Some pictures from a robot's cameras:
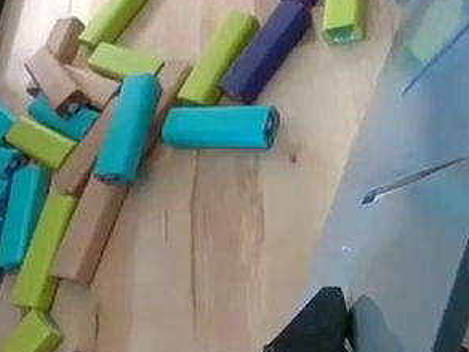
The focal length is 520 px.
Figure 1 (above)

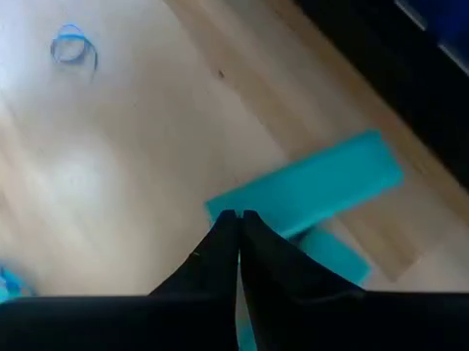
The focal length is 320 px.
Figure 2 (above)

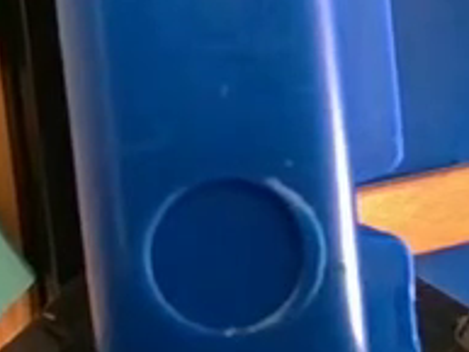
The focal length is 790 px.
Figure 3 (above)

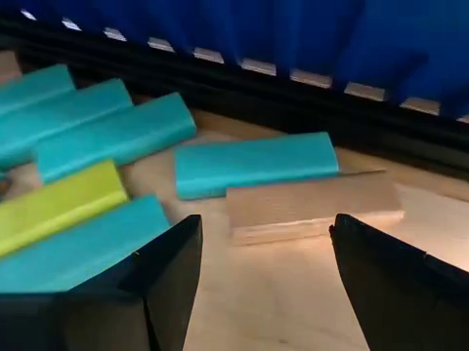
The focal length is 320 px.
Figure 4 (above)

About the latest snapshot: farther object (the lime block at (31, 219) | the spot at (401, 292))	The lime block at (31, 219)
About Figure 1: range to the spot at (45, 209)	0.360 m
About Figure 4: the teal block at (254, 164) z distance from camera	0.142 m
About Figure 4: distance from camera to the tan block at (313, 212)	0.129 m
